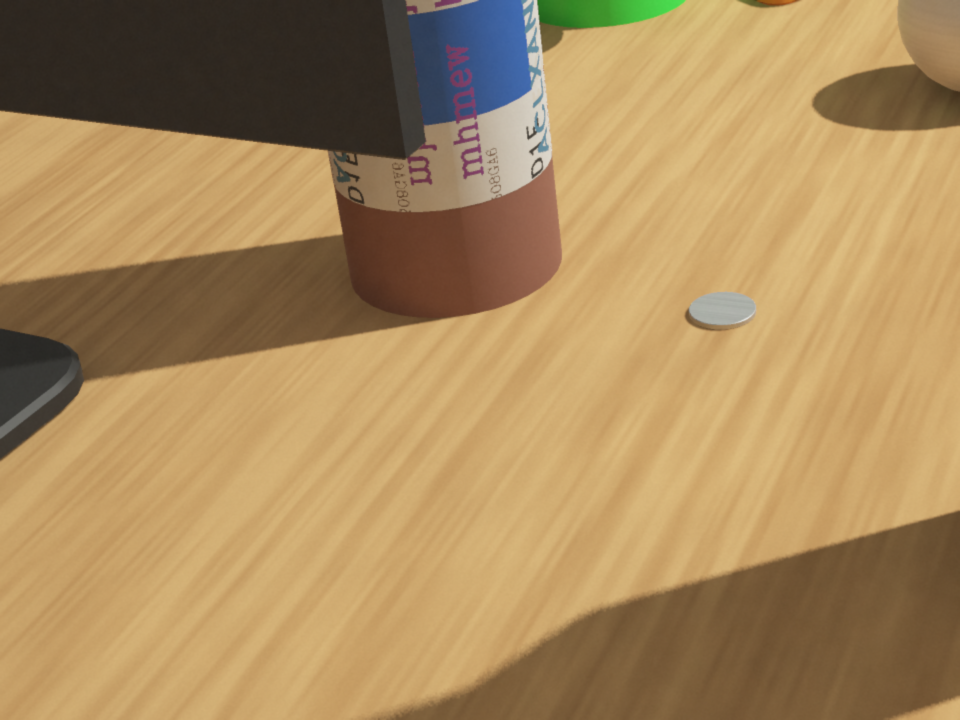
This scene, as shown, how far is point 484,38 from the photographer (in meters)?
0.515

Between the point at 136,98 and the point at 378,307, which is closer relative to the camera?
the point at 136,98

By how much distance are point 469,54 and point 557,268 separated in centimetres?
9.4

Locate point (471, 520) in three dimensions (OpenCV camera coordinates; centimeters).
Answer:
(-0.2, 4.4, 46.0)

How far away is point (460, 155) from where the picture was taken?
1.738 feet

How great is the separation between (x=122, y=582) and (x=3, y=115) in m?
0.384

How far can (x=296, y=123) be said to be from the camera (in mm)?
340

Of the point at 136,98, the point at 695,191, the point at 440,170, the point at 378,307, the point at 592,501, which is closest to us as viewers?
the point at 136,98

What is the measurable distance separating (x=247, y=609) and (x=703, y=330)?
180 mm

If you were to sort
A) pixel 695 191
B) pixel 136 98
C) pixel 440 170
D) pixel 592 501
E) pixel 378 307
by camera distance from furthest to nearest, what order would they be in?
pixel 695 191 → pixel 378 307 → pixel 440 170 → pixel 592 501 → pixel 136 98

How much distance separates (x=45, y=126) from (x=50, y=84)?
40.1 centimetres

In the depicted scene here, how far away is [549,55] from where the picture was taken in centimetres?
75.7

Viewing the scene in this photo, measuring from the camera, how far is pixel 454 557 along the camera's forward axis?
0.446 m

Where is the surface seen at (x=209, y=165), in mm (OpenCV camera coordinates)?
(-113, -81, 694)

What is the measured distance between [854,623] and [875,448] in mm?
76

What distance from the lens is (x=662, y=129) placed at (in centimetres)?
67.2

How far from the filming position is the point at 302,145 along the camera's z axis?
13.46 inches

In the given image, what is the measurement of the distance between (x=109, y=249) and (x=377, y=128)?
32.9cm

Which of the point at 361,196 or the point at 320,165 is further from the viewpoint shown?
the point at 320,165

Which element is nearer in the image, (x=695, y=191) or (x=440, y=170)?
(x=440, y=170)

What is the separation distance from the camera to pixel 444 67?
0.514m

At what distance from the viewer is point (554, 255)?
0.574 meters

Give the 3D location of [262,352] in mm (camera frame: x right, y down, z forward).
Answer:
(-73, -2, 554)
